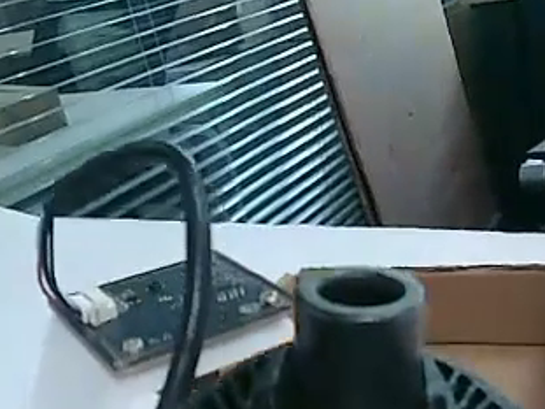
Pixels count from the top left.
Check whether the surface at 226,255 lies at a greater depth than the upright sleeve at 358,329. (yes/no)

yes

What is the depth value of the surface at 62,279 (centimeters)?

53.8 cm

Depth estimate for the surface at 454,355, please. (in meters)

0.363 m

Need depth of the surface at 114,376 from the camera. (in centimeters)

40.8 cm

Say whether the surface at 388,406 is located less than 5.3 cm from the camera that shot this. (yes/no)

no

